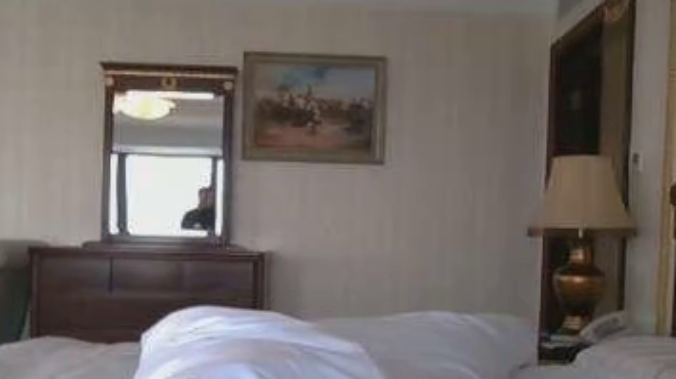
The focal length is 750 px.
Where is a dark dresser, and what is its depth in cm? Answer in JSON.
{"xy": [96, 292], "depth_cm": 356.9}
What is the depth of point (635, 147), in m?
2.958
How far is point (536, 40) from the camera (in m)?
4.105
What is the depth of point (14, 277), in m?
3.527
